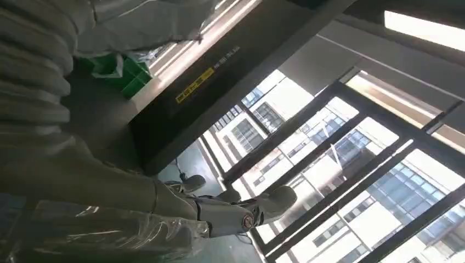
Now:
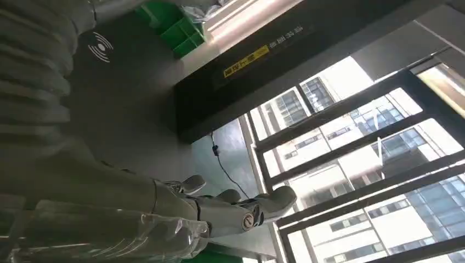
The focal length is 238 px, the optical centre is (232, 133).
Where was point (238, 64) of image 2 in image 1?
[188, 89]
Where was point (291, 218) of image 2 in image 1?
[275, 242]
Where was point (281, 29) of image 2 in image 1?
[221, 52]
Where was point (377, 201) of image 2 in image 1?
[346, 202]
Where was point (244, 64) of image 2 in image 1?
[194, 88]
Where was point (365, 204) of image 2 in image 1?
[337, 208]
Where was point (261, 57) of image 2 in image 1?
[209, 78]
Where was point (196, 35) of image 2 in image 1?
[142, 74]
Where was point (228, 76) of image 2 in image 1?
[181, 101]
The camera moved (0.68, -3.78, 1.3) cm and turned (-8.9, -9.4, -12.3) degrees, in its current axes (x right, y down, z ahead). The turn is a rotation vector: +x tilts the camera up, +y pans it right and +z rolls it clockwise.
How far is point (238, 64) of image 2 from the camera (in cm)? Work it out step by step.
Match in image 1: (188, 89)
Lens distortion: small
With the camera's turn undone = (188, 89) rotated by (8.9, 9.4, 12.3) degrees = (241, 46)
Parallax in y = 46 - 64 = -18 px
Pixels from centre = 46 - 133 = -87 px
Depth = (focal length * move down - pixels from centre * move ahead) / parallax = (238 * (-3.78) - (-87) * 1.3) / (-18) = (-899.64 - (-113.1)) / (-18) = -786.54 / (-18) = 43.7 cm
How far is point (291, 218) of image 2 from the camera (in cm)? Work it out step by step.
Match in image 1: (275, 242)
Lens distortion: small
With the camera's turn undone = (275, 242) rotated by (8.9, 9.4, 12.3) degrees = (293, 213)
Parallax in y = 213 - 218 = -5 px, too small to triangulate
Depth by eye: about 268.2 cm
